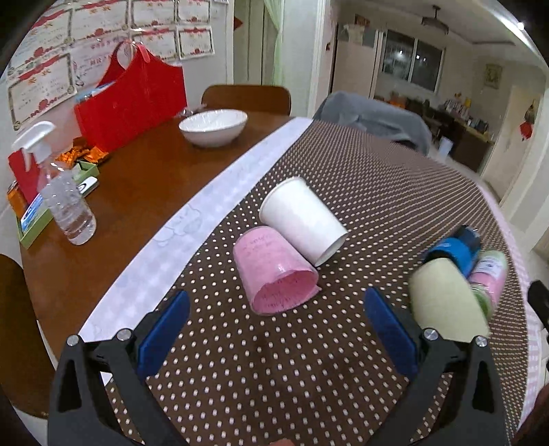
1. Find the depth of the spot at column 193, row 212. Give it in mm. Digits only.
291
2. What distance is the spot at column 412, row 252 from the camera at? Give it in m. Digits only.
0.26
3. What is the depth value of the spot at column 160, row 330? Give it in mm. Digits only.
74
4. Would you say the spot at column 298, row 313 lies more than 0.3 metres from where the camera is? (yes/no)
No
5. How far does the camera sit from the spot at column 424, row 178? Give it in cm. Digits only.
41
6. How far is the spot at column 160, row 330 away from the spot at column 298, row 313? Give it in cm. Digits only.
15
